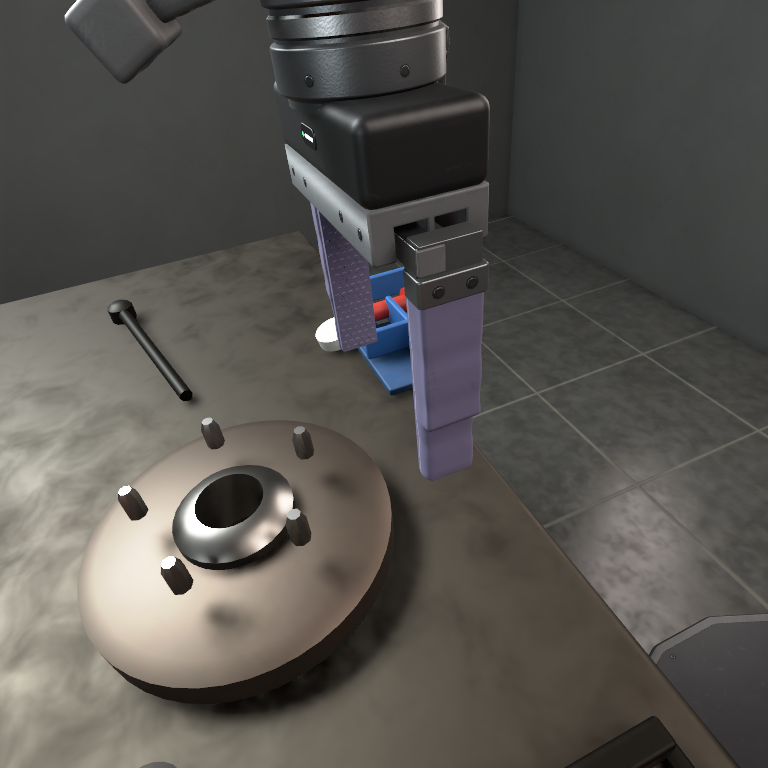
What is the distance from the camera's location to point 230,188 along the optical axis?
7.700 ft

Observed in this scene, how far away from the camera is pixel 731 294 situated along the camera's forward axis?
6.110ft

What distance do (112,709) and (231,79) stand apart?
2329 millimetres

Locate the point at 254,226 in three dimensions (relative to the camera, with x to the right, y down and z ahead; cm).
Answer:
(-61.6, -74.9, 248.1)

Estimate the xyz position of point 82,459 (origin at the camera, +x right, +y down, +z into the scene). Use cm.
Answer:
(-32.7, 8.2, 56.5)

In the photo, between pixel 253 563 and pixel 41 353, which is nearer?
pixel 253 563

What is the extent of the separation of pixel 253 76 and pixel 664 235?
5.831 feet

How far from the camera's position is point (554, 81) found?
233.6 centimetres

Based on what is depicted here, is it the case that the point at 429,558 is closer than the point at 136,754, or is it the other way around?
the point at 136,754

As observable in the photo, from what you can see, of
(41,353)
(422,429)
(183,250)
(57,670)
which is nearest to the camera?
(422,429)

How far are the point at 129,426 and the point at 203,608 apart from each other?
29.9cm

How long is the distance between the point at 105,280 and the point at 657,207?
6.511 feet

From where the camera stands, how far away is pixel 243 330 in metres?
0.744

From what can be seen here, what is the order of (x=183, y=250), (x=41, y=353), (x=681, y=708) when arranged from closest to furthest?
(x=681, y=708), (x=41, y=353), (x=183, y=250)

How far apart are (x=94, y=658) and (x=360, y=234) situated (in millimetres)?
393

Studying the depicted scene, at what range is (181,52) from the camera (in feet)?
6.593

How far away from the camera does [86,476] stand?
54.4 cm

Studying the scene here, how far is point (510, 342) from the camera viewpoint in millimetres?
2003

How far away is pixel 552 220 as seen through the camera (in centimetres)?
264.9

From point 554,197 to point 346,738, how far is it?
266.8 cm

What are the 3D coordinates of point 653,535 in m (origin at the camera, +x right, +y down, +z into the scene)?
(0.671, 0.377, 1.299)

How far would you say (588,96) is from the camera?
2.184m

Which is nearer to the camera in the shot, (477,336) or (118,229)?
(477,336)
